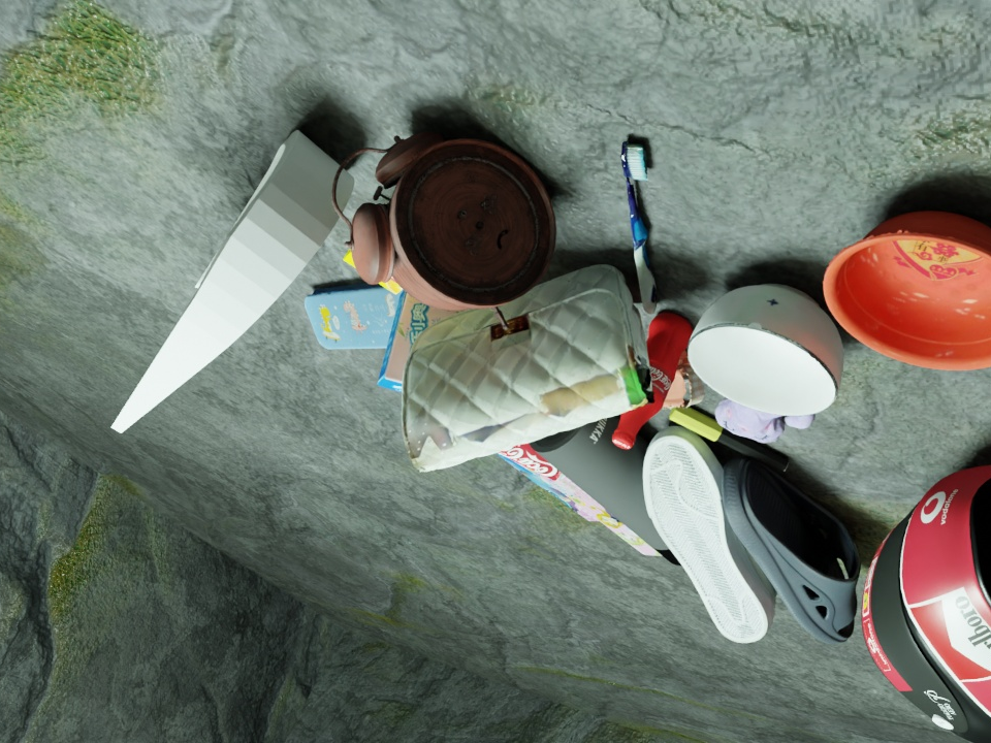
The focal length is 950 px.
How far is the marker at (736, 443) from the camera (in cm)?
90.8
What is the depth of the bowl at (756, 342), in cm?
69.3
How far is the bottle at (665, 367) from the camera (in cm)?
75.8
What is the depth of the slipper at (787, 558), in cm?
96.2
